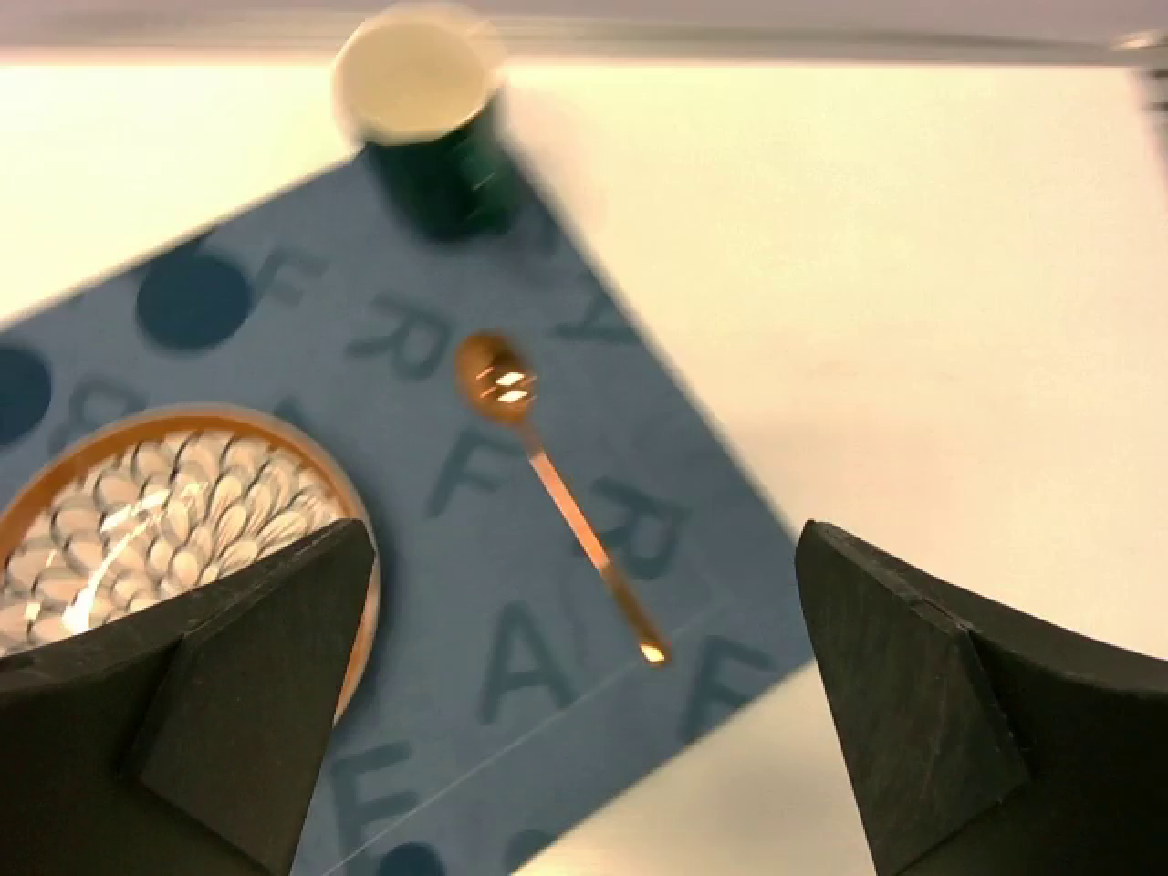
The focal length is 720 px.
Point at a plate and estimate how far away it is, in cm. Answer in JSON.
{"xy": [168, 500], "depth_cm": 39.0}
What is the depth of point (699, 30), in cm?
52.2
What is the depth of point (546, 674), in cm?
37.0
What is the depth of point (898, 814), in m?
0.100
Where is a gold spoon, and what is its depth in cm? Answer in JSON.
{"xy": [497, 378], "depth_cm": 41.8}
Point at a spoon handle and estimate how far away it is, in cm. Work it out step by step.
Pixel: (654, 648)
Opposite edges: (524, 441), (664, 663)
Size in the image = √((664 − 524)² + (663 − 441)²) = 262 px
Physical size ≈ 14.2 cm
Depth = focal length × physical size / size in the image = 720 × 14.2 / 262 = 39.0 cm
